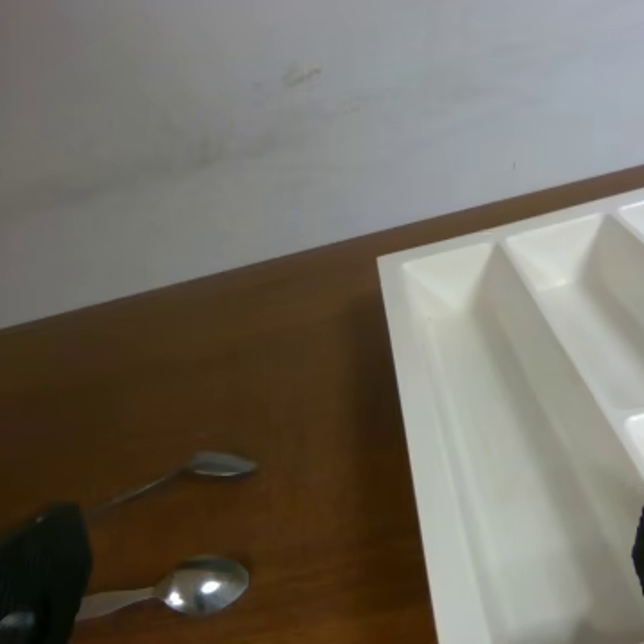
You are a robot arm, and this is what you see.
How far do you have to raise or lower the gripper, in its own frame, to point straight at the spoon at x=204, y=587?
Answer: It's 169 millimeters down in the gripper's frame.
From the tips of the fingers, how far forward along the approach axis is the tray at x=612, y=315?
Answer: About 284 millimeters along the axis.
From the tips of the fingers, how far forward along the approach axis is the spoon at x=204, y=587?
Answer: About 127 millimeters along the axis.
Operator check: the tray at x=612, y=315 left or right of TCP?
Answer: I'd say right.
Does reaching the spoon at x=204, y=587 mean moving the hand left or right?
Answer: Left, that's it.
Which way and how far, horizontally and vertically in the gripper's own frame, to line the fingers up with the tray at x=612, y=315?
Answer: Move 167 millimeters right and 96 millimeters down.
